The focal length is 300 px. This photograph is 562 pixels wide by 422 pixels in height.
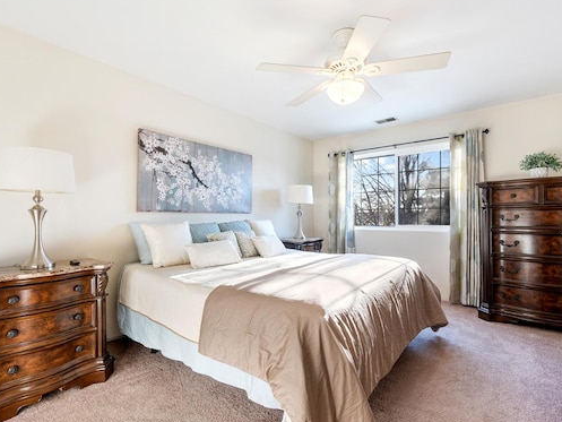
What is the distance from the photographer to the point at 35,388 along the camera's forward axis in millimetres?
1749

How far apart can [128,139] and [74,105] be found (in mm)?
489

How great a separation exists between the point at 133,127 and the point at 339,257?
7.77 feet

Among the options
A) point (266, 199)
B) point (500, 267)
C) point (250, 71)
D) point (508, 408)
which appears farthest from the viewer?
point (266, 199)

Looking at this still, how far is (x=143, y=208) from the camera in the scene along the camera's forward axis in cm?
289

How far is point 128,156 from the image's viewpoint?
2806 millimetres

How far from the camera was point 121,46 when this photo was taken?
2.37 meters

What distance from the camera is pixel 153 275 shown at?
7.40ft

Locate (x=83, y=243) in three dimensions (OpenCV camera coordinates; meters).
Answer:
(-1.68, 0.28, 2.48)

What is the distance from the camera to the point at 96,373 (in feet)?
6.62

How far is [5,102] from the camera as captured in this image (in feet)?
6.85

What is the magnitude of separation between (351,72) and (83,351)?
270 centimetres

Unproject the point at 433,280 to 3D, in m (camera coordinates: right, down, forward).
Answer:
(2.11, 0.96, 4.17)

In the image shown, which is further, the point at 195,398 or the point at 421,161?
the point at 421,161

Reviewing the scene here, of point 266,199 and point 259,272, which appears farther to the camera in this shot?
point 266,199

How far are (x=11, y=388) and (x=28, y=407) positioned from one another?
194 millimetres

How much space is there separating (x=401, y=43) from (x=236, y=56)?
131cm

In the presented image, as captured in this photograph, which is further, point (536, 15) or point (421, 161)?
point (421, 161)

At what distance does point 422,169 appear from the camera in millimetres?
4417

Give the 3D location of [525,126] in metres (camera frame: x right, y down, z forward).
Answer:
(2.86, -0.99, 3.59)

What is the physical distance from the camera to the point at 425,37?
2.28 meters

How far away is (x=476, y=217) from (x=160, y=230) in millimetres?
3671

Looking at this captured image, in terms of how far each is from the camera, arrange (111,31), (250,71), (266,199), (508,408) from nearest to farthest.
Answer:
(508,408) < (111,31) < (250,71) < (266,199)
